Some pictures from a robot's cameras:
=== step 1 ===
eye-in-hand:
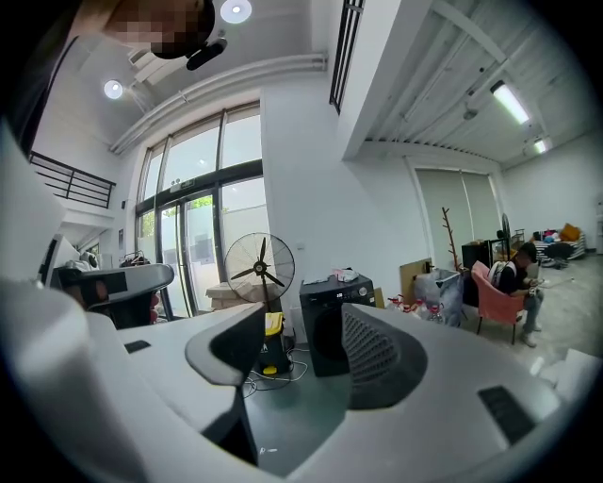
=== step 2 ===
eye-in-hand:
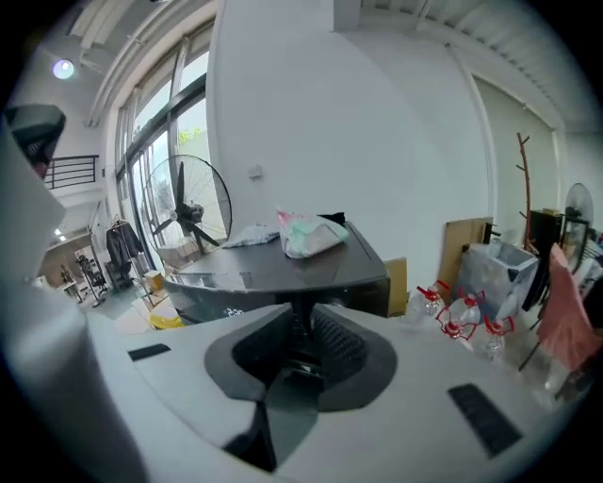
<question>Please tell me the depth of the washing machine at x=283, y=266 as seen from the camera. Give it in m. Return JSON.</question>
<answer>{"result_m": 0.36}</answer>
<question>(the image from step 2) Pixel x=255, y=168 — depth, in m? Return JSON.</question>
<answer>{"result_m": 1.12}</answer>
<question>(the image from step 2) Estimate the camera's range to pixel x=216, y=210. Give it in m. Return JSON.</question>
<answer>{"result_m": 1.23}</answer>
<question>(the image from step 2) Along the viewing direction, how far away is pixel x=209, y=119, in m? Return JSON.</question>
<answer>{"result_m": 1.02}</answer>
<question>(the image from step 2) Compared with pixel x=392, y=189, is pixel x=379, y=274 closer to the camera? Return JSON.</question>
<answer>{"result": true}</answer>
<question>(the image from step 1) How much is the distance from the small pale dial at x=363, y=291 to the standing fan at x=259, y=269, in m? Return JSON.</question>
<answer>{"result_m": 1.28}</answer>
